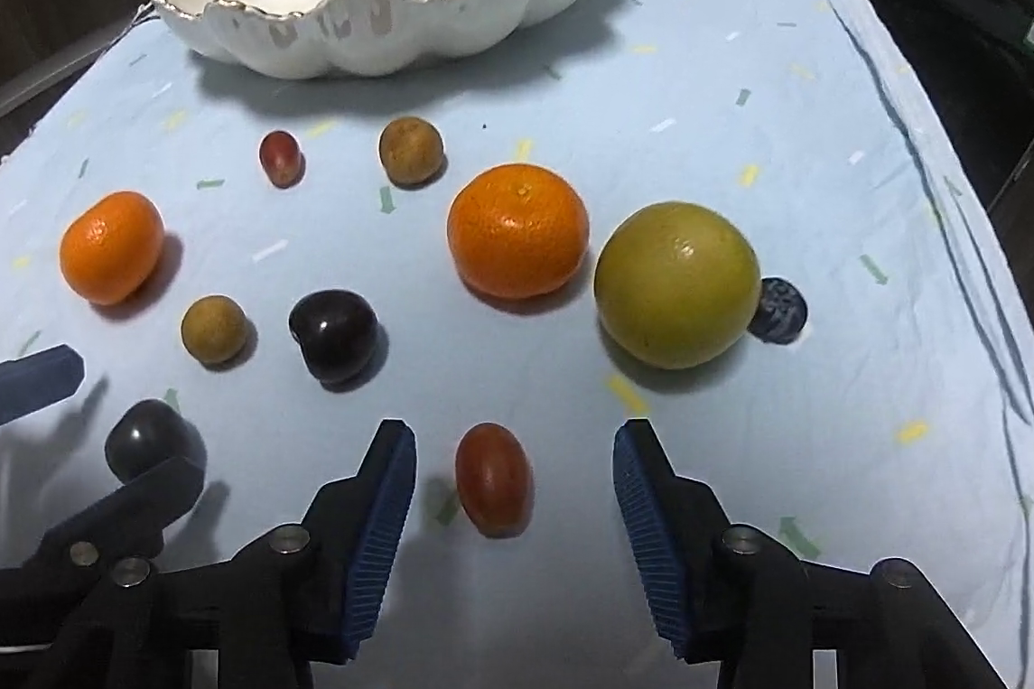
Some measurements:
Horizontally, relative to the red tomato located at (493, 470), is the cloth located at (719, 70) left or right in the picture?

right

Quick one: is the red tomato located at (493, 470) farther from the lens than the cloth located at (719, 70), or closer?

closer

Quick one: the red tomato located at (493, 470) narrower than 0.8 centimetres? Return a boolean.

False

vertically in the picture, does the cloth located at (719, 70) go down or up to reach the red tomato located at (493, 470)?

down

